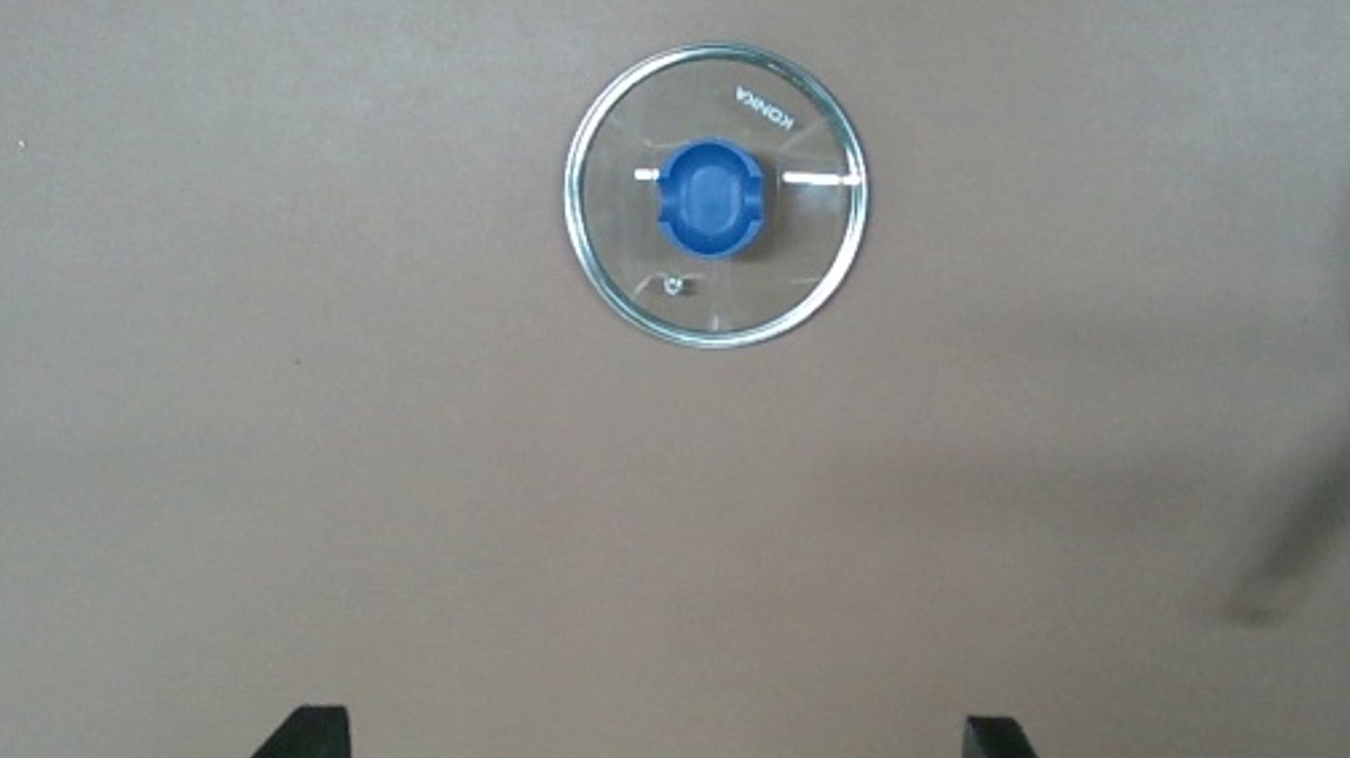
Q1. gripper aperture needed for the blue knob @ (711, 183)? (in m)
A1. 0.053m.

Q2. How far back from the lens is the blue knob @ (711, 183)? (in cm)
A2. 54.1cm.

